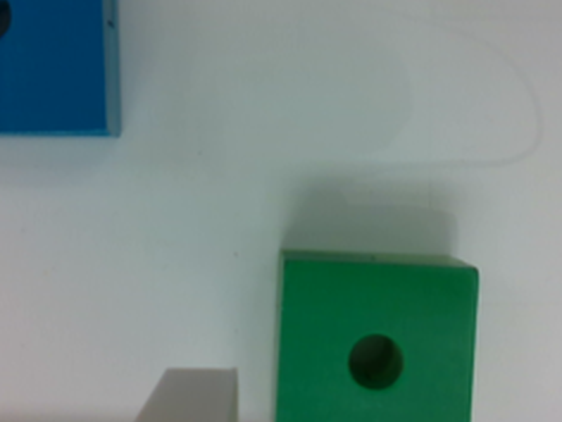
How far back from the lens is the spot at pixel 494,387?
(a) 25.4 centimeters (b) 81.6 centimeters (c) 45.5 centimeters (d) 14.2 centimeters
(a) 25.4 centimeters
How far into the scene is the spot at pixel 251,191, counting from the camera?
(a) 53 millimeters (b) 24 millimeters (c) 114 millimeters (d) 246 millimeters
(d) 246 millimeters
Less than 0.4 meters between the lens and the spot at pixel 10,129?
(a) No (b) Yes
(b) Yes
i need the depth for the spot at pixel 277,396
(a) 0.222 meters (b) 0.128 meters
(a) 0.222 meters
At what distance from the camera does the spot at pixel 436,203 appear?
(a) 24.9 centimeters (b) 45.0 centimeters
(a) 24.9 centimeters
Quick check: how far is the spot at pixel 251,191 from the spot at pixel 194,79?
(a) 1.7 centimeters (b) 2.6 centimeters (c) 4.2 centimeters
(c) 4.2 centimeters
